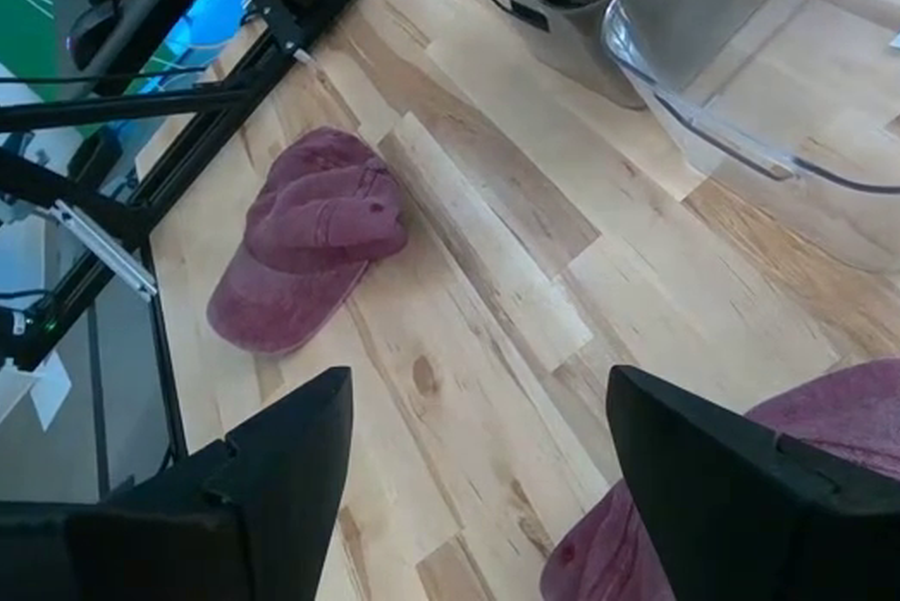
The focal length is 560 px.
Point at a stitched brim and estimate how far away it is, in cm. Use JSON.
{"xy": [272, 307], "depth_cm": 45.9}
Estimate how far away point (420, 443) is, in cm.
37.8
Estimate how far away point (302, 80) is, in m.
0.629
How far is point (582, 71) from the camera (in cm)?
37.6
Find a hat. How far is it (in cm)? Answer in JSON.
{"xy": [326, 228], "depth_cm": 41.6}
